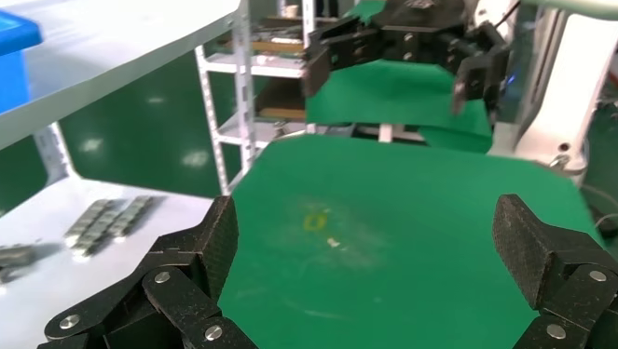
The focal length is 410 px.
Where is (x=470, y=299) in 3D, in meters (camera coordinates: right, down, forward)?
(0.206, 0.160, 0.502)

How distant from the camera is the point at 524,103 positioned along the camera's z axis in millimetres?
1919

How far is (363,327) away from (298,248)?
0.508 feet

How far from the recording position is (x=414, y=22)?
0.31 m

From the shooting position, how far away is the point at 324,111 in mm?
1553

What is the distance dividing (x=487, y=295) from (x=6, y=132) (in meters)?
0.53

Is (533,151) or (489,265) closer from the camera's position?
(489,265)

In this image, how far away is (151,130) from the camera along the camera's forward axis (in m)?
2.65

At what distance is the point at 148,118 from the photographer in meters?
2.78

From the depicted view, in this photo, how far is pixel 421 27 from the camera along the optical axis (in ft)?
1.01

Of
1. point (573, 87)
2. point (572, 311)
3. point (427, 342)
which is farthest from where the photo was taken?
point (573, 87)

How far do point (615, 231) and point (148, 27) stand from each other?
89.12 inches

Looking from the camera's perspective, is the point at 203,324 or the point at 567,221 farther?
the point at 567,221

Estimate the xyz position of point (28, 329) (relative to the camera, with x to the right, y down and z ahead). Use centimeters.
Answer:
(-40.4, 22.5, 60.5)

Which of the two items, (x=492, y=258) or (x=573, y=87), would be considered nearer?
(x=492, y=258)

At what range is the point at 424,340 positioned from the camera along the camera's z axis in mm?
453

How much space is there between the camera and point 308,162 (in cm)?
77.4

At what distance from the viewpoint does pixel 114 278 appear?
684mm

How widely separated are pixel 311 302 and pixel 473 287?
21.6 centimetres

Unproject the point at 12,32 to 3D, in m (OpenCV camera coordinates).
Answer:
(-0.218, -0.105, 0.314)

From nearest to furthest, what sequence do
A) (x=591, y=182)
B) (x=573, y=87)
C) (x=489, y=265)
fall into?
(x=489, y=265)
(x=573, y=87)
(x=591, y=182)

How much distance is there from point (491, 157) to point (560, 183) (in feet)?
0.45

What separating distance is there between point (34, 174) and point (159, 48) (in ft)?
7.44
